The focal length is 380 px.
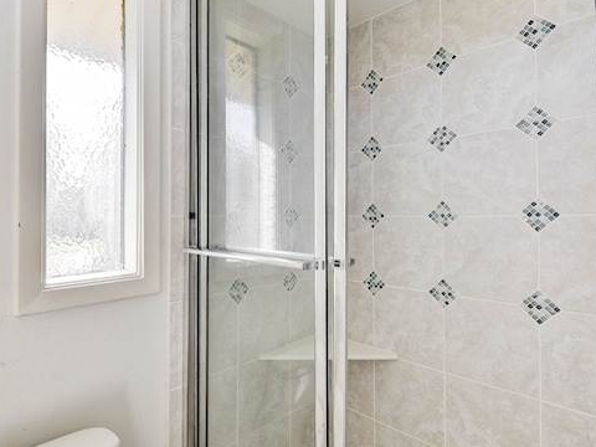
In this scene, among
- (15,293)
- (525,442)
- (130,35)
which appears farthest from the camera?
(525,442)

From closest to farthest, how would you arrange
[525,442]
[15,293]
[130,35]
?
1. [15,293]
2. [130,35]
3. [525,442]

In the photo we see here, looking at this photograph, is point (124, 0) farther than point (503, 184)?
No

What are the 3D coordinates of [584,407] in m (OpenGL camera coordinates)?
(0.84, -0.54, -1.16)

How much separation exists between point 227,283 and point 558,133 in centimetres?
110

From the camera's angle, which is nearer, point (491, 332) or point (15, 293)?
point (15, 293)

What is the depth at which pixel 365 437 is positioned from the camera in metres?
1.68

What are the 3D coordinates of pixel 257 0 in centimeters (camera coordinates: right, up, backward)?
(-10, 57, -96)

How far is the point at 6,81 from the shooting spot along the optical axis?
82 cm

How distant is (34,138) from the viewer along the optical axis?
33.5 inches

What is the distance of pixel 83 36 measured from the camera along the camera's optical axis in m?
0.99

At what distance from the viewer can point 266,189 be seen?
0.95m

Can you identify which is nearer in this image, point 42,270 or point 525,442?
point 42,270

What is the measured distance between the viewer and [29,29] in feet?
2.76

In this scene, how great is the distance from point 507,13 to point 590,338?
1.06 m

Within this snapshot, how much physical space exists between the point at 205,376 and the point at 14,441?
0.46 metres

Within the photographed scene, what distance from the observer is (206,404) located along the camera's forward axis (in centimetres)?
111

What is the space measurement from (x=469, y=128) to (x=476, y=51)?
0.27 metres

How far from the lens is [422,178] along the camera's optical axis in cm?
150

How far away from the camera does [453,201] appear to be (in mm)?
1421

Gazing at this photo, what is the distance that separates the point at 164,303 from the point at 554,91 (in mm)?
1360

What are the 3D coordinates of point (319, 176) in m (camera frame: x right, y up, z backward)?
(0.05, 0.10, -0.82)

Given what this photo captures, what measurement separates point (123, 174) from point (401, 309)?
1.15m
